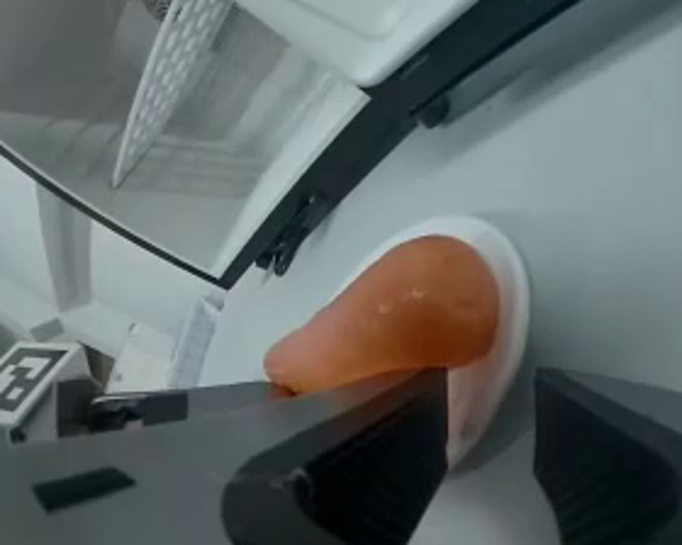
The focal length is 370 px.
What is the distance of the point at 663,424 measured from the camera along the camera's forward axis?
5.6 cm

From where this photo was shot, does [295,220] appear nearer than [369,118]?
No

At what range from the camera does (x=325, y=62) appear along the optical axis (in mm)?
153

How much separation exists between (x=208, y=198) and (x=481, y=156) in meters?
0.455

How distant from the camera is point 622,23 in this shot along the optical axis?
117mm

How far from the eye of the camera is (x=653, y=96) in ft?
0.320

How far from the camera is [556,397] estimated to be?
87 millimetres

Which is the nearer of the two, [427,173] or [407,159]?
[427,173]

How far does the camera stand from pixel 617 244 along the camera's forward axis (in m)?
0.104

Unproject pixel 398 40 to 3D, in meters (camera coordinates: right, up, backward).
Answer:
(0.018, 0.098, -0.138)

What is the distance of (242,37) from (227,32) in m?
0.022

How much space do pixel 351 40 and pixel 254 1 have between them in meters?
0.046

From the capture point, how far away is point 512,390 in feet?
0.434

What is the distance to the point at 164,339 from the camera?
1704mm

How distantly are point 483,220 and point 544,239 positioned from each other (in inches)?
1.71

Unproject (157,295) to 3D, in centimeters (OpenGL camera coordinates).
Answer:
(-85.0, -12.3, -180.0)

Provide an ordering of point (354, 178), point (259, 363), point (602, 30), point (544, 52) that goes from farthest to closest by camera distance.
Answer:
point (259, 363) → point (354, 178) → point (544, 52) → point (602, 30)

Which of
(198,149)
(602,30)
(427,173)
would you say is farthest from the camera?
(198,149)

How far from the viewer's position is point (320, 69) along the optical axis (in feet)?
1.519

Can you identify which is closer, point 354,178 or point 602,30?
point 602,30

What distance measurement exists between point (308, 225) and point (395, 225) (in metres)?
0.189

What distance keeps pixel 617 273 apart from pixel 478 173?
10.9 cm

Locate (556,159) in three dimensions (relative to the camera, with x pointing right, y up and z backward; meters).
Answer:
(0.095, 0.050, -0.141)
